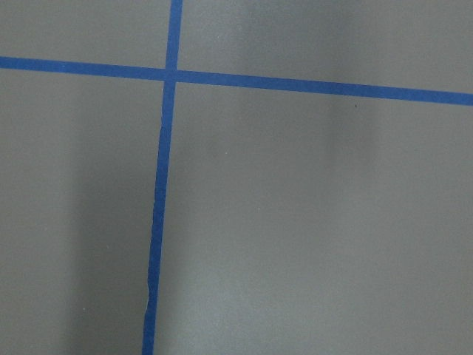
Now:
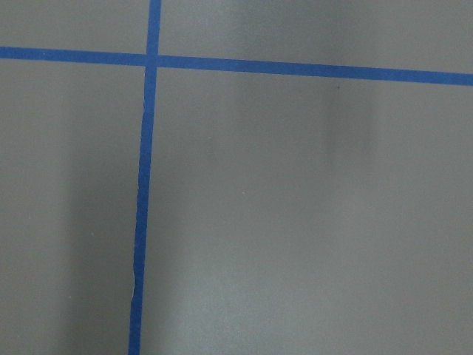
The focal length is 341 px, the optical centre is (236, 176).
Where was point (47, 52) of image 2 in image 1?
[66, 64]
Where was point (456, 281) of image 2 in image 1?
[467, 299]
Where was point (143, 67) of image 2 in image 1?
[162, 82]
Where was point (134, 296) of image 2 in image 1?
[147, 309]
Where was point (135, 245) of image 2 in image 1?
[150, 259]
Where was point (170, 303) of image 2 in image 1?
[183, 317]
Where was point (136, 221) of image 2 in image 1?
[151, 234]
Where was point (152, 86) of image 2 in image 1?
[170, 100]
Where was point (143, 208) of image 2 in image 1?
[158, 222]
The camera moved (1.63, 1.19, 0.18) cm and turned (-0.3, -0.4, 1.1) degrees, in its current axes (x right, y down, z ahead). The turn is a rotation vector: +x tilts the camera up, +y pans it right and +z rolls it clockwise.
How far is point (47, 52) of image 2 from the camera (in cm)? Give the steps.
Match in image 1: (66, 64)
Lens distortion: small
Without the rotation = (66, 64) rotated by (0.3, 0.4, -1.1) degrees = (67, 66)
Disparity in x = 67 - 47 = 20 px
Pixels from centre = 67 - 236 = -169 px
Depth = (focal length * move right - pixels from centre * move ahead) / disparity = (341 * 1.63 - (-169) * 0.18) / 20 = (555.83 - (-30.42)) / 20 = 586.25 / 20 = 29.3 cm
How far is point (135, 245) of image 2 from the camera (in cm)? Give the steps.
Match in image 1: (150, 259)
Lens distortion: small
Without the rotation = (150, 259) rotated by (0.3, 0.4, -1.1) degrees = (154, 259)
Disparity in x = 154 - 135 = 19 px
Pixels from centre = 154 - 236 = -82 px
Depth = (focal length * move right - pixels from centre * move ahead) / disparity = (341 * 1.63 - (-82) * 0.18) / 19 = (555.83 - (-14.76)) / 19 = 570.59 / 19 = 30.0 cm
